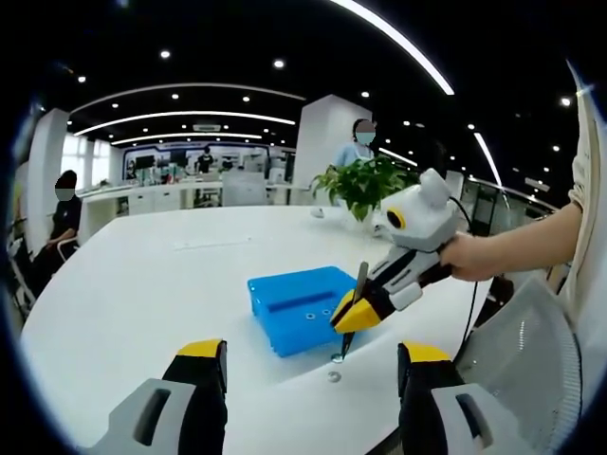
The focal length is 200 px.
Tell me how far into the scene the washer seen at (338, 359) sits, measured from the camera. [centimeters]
22.8 centimeters

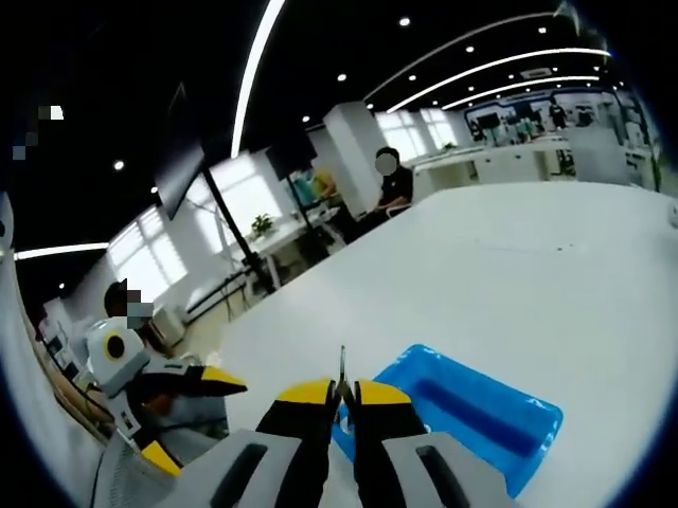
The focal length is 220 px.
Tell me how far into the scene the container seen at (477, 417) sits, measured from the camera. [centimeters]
14.4 centimeters

